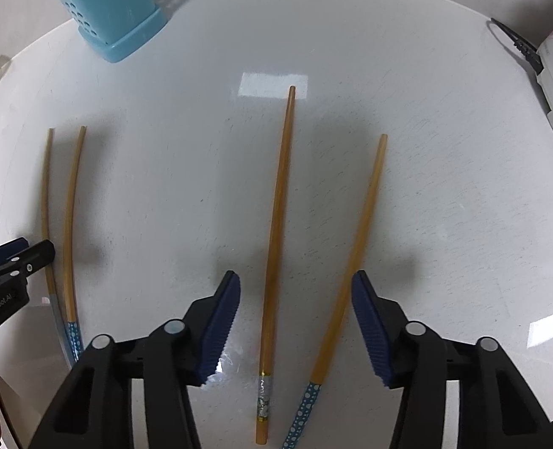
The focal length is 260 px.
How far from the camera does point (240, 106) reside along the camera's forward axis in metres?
0.169

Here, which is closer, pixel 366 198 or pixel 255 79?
pixel 366 198

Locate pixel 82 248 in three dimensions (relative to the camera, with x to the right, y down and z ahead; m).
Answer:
(-0.147, 0.020, 0.156)

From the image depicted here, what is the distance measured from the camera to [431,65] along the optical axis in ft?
0.562

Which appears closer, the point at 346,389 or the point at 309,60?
the point at 346,389

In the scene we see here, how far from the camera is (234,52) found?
0.180m

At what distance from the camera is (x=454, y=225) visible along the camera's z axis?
146 mm

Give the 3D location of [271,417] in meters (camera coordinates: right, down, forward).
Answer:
(-0.006, 0.121, 0.131)

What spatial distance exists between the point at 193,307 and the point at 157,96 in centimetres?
17.0

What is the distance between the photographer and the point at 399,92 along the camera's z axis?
0.166 m

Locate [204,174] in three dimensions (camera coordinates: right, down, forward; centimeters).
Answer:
(-4.6, -3.1, 16.1)

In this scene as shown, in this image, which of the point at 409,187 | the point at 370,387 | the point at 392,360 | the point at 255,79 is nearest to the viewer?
the point at 392,360

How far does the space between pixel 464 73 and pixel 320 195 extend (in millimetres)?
198

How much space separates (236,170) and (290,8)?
182 millimetres

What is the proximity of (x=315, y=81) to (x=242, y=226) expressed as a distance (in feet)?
0.386

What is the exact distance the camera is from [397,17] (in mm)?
185

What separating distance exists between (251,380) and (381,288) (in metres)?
0.096

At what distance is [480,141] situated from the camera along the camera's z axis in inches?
6.16

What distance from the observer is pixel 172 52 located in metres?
0.185

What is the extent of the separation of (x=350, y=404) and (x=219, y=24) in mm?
322

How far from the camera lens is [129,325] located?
0.145m

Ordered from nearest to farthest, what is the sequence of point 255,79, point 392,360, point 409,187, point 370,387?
1. point 392,360
2. point 370,387
3. point 409,187
4. point 255,79

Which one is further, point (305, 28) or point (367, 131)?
point (305, 28)
